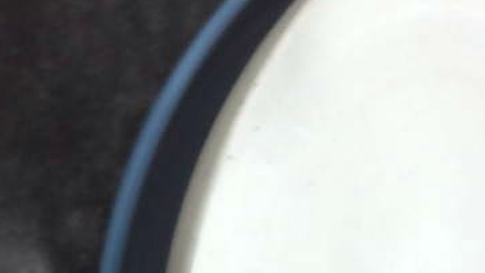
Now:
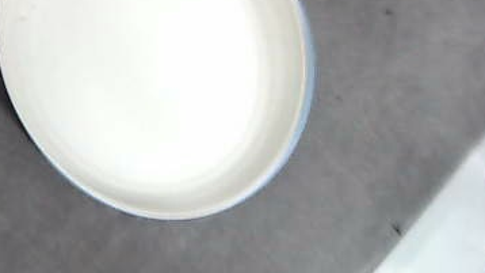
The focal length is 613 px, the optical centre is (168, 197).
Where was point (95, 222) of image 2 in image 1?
out of view
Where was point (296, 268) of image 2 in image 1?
out of view
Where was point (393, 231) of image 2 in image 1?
out of view
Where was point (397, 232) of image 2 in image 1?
out of view
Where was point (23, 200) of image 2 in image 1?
out of view
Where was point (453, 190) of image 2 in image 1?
out of view
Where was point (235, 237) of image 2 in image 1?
out of view
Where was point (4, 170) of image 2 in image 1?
out of view
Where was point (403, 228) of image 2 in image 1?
out of view
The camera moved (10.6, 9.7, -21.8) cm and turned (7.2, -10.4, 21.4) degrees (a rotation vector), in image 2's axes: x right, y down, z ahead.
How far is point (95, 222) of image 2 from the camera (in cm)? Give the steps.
Match in image 1: out of view, so can't triangulate
Estimated depth ≈ 37.9 cm
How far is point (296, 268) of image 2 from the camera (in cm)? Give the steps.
Match in image 1: out of view, so can't triangulate
Estimated depth ≈ 42.6 cm
